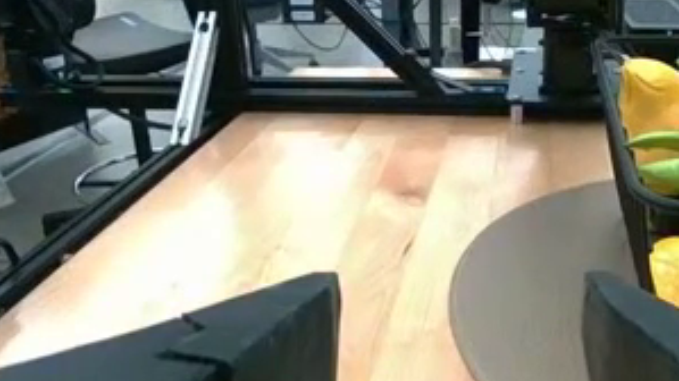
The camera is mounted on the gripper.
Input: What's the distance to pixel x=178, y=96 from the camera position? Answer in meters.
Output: about 0.821 meters
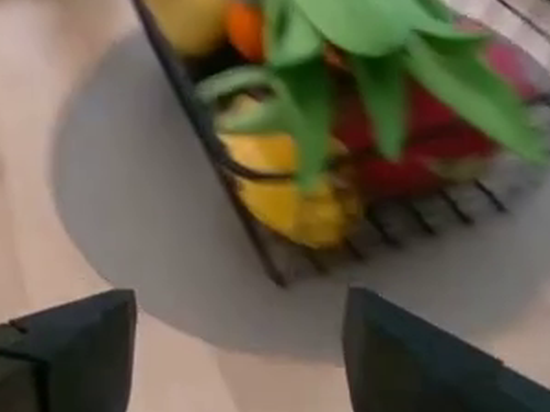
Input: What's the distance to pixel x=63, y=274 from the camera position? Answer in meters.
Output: about 0.359 meters
